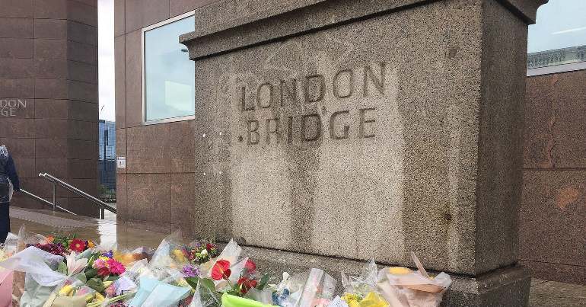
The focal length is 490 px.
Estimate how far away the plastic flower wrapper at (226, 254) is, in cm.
318.3
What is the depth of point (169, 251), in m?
3.393
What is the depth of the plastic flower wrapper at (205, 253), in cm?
362.1
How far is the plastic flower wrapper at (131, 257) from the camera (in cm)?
371.7
